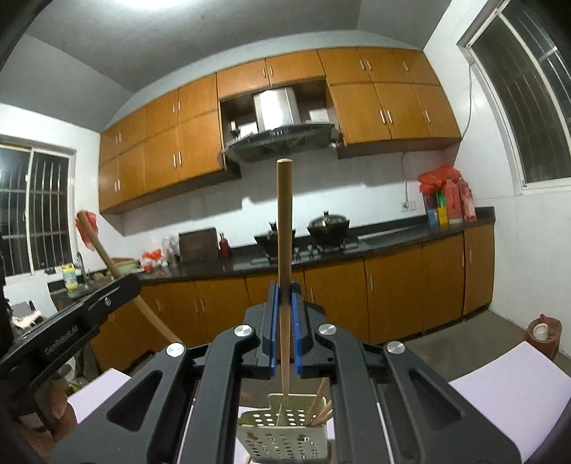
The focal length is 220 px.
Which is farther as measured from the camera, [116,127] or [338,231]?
[116,127]

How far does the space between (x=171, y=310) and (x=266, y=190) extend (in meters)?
1.30

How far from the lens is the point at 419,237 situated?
4.119 ft

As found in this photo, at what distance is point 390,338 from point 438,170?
4.937 feet

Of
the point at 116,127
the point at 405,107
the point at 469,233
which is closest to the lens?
the point at 469,233

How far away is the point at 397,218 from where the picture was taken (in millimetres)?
1800

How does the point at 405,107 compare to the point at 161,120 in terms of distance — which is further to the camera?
the point at 161,120

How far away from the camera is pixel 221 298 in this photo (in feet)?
4.63

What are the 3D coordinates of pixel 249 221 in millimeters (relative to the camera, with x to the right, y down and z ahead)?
(-324, -93, 1949)

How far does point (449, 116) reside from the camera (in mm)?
1336

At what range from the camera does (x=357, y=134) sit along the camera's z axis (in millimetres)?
1449

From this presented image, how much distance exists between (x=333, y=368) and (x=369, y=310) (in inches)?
56.34

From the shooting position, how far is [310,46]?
4.897 ft

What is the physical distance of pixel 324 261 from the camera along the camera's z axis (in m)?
1.32

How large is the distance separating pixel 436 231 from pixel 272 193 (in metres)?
1.39

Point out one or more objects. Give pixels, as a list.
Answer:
- tabletop [500,386]
- holder [286,435]

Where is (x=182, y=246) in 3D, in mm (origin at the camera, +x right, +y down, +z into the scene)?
(-996, 144, 1963)

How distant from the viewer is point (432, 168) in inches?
68.24
